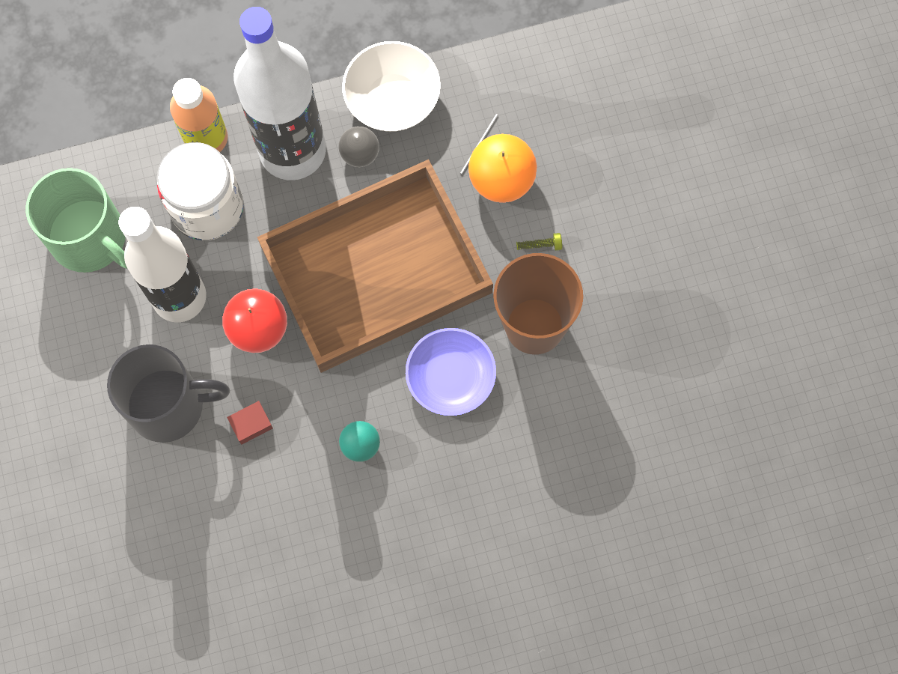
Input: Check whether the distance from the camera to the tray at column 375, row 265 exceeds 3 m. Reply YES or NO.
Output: NO
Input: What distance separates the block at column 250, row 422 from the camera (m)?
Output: As far as I can tell, the block at column 250, row 422 is 1.66 m from the camera.
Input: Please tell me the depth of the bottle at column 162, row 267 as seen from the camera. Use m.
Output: Along the camera's viewing axis, the bottle at column 162, row 267 is 1.57 m out.
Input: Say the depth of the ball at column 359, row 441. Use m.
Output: Measured from the camera, the ball at column 359, row 441 is 1.63 m away.
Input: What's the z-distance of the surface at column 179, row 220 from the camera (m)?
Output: The surface at column 179, row 220 sits 1.68 m from the camera.
